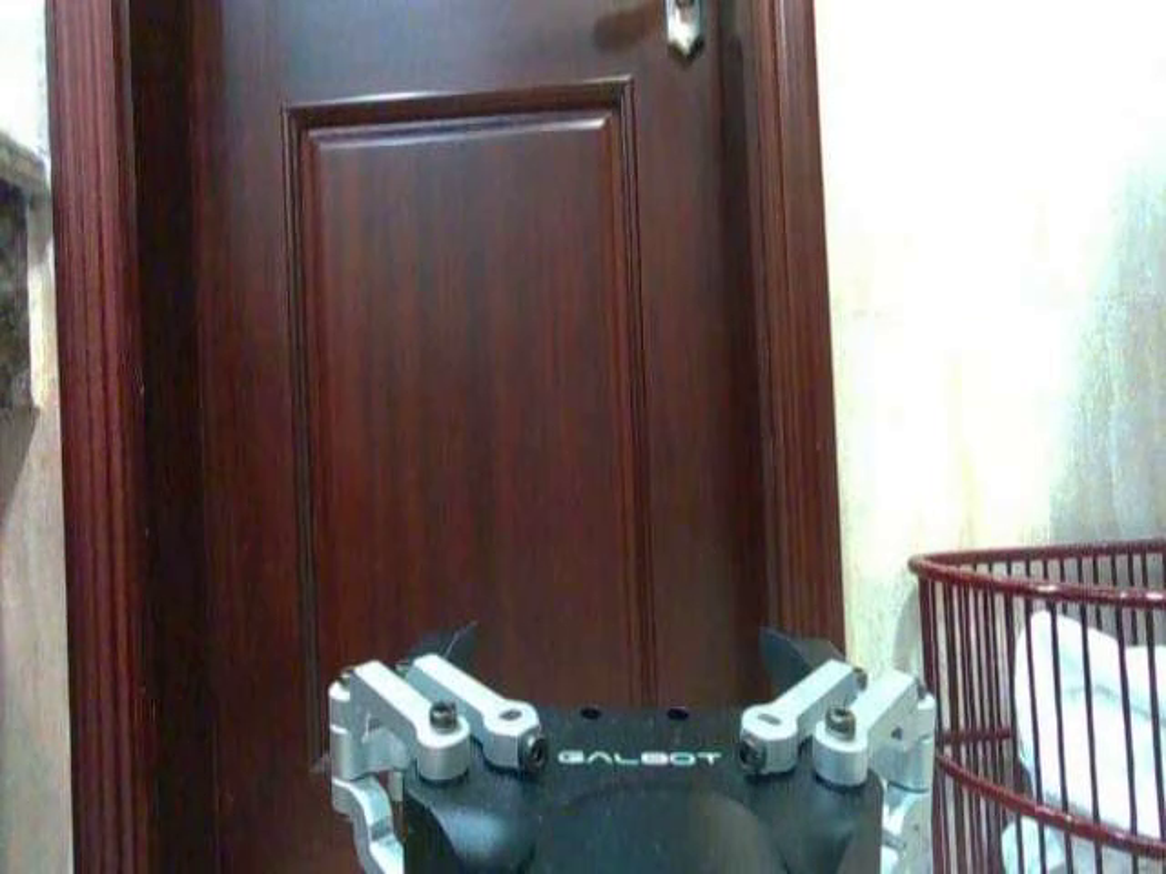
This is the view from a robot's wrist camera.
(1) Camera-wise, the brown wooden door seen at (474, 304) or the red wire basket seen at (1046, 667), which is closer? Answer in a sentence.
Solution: Pretty sure it's the red wire basket.
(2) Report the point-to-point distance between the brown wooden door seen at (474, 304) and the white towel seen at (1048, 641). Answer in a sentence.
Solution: I'd say 64.0 cm.
